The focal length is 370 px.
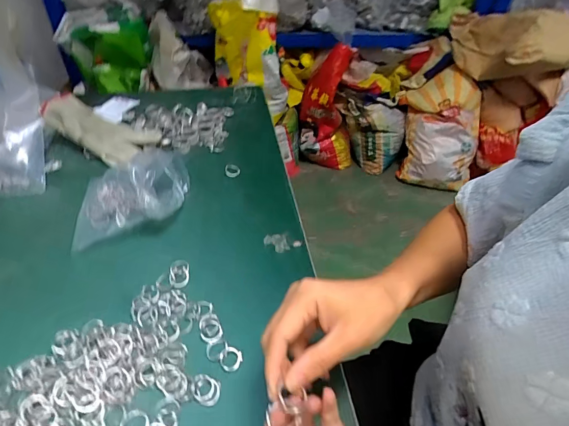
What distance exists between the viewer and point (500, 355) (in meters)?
0.23

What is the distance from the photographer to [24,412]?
29.5 centimetres

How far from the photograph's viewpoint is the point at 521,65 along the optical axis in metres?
1.30

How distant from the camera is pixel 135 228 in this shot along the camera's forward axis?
45.1 centimetres

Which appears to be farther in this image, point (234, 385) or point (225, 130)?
point (225, 130)

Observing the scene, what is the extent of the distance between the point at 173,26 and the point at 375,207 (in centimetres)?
120.7

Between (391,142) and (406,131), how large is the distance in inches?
3.43

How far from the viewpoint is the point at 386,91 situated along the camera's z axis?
1.80 metres

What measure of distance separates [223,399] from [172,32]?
1.67 metres

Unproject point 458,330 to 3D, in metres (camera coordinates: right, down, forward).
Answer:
(0.133, 0.089, 0.279)

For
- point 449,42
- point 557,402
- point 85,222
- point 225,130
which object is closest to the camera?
point 557,402

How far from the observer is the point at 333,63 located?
1594 millimetres

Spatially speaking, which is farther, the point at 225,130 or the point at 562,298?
the point at 225,130

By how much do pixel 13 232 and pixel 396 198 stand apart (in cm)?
155.5

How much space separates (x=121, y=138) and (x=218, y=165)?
160 millimetres

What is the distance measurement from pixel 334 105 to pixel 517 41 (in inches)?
28.95

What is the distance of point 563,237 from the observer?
225 millimetres

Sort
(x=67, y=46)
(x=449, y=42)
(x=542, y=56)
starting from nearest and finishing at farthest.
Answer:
(x=542, y=56) < (x=67, y=46) < (x=449, y=42)

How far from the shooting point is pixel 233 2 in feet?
4.44

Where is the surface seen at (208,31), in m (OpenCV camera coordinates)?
(-0.324, -0.777, 1.566)

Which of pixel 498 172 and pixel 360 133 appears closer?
pixel 498 172

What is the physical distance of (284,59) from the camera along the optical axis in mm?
1735

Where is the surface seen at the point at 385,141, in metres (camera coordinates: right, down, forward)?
(0.504, -0.359, 1.833)
